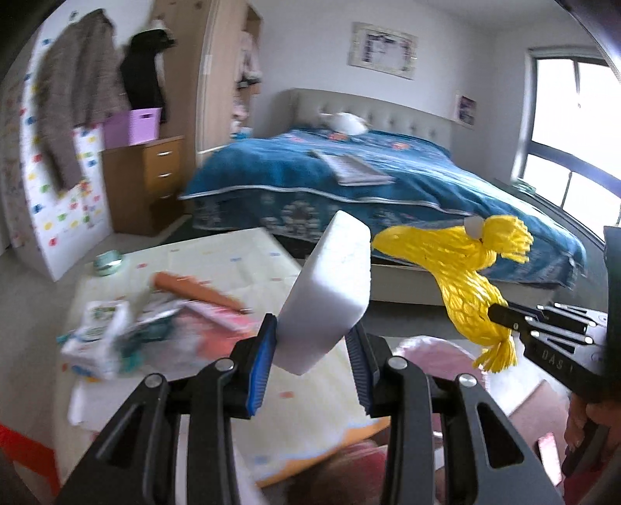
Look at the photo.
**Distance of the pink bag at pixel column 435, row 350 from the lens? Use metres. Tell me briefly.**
Looks like 0.496 meters.

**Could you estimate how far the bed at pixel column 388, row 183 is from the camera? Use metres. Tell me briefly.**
Close to 0.569 meters.

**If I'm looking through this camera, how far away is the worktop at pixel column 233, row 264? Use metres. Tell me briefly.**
That's 0.415 meters.

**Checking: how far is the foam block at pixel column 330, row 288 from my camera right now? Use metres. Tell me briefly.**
Estimated at 0.092 meters.

